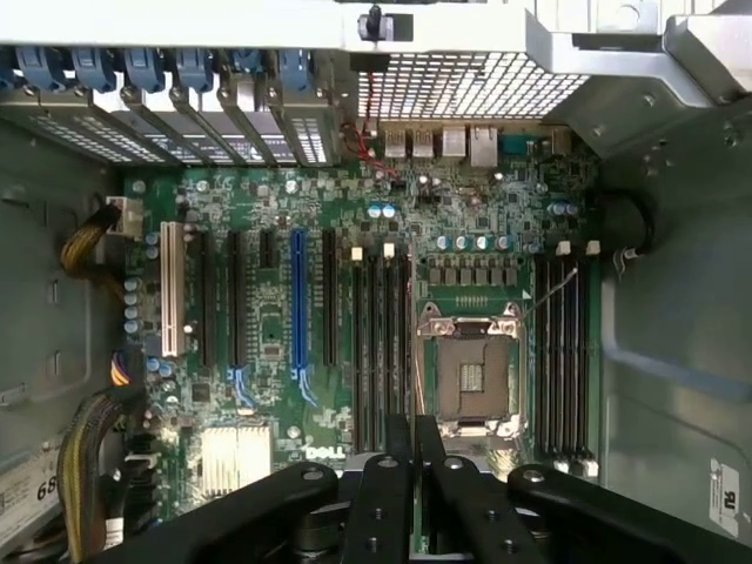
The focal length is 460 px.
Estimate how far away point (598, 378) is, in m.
0.318
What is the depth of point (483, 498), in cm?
9.0
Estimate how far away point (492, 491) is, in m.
0.094
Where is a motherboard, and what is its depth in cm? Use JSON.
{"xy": [307, 304], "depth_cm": 30.9}
